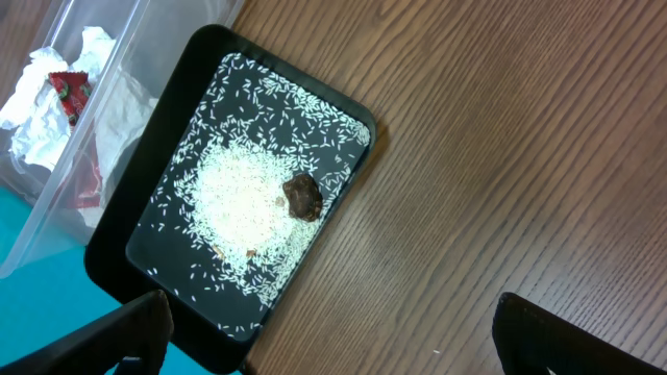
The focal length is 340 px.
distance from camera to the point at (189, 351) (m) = 0.310
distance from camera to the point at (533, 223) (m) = 0.284
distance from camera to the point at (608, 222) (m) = 0.273
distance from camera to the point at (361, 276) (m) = 0.315
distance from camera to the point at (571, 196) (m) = 0.277
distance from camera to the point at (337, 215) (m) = 0.317
